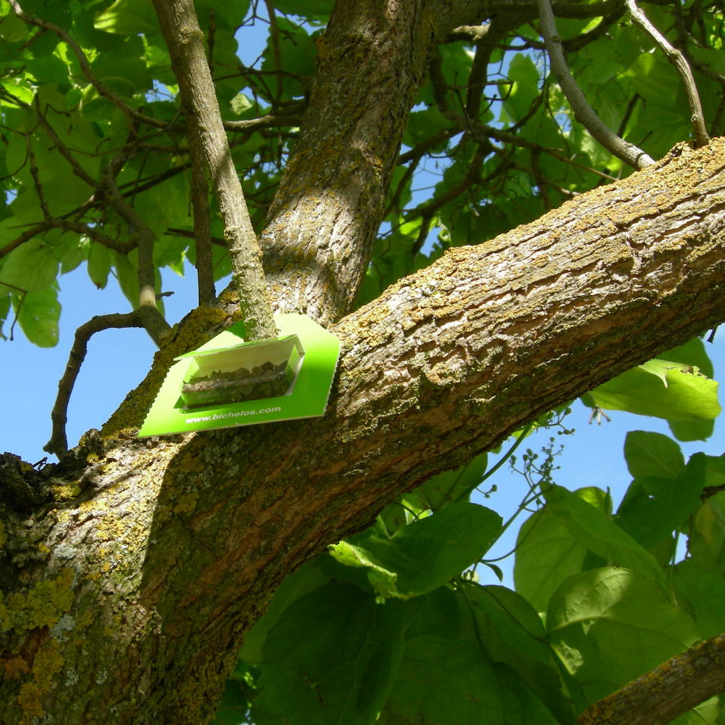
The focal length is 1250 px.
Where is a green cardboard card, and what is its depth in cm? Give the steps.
Location: (247, 380)
Opposite edges: (148, 411), (337, 351)
Apparent size = sqrt((337 - 148)^2 + (411 - 351)^2) = 198 px
Real size: about 11.9 cm
Depth = focal length * real size / apparent size = 1250 * 11.9 / 198 = 75.1 cm
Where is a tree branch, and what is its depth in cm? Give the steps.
Location: (74, 368)
Opposite edges: (44, 448), (107, 314)
Apparent size = sqrt((107 - 44)^2 + (448 - 314)^2) = 148 px
Real size: about 11.8 cm
Depth = focal length * real size / apparent size = 1250 * 11.8 / 148 = 99.7 cm
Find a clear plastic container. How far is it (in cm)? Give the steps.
Location: (242, 372)
Opposite edges: (181, 389), (304, 354)
Apparent size = sqrt((304 - 181)^2 + (389 - 354)^2) = 128 px
Real size: about 7.6 cm
Depth = focal length * real size / apparent size = 1250 * 7.6 / 128 = 74.2 cm
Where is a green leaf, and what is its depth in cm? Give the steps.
Location: (422, 549)
Opposite edges: (339, 560), (500, 528)
Apparent size = sqrt((500 - 339)^2 + (560 - 528)^2) = 164 px
Real size: about 11.8 cm
Depth = focal length * real size / apparent size = 1250 * 11.8 / 164 = 89.9 cm
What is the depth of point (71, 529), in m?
0.777
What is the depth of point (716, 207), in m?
0.766
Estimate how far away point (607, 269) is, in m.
0.760
